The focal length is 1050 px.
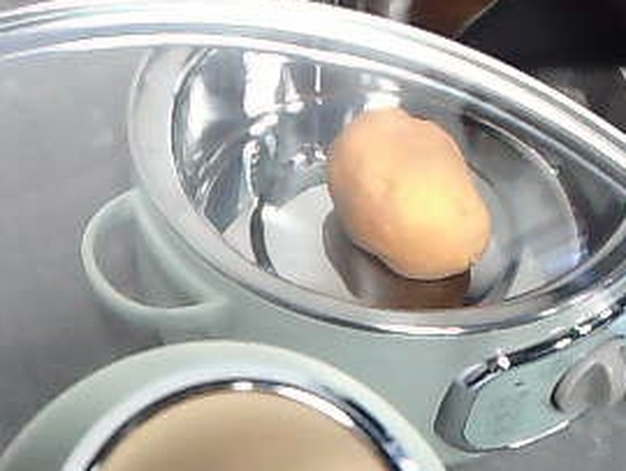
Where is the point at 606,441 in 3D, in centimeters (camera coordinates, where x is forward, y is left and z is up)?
(50.7, -13.9, -9.9)

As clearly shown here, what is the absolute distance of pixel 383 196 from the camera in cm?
46.9

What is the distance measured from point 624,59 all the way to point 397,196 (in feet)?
0.411

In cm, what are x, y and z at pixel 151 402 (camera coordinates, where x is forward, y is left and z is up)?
(11.2, 1.7, -1.8)

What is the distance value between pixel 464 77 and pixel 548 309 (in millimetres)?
232

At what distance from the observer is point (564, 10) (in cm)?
36.6

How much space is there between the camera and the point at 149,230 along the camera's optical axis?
0.429 meters

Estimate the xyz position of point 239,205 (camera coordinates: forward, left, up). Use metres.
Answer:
(0.514, 0.036, 0.015)

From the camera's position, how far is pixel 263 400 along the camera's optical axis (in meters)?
0.113

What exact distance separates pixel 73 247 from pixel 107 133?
84mm

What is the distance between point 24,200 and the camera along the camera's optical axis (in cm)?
58.9

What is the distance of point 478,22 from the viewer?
39.2 centimetres

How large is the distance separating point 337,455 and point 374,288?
39.3cm

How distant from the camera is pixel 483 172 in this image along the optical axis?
50.5 cm

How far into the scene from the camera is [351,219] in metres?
0.486

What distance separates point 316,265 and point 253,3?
1.122 ft

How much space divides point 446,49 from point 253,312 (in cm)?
23.1

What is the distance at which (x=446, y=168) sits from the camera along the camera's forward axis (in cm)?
47.1
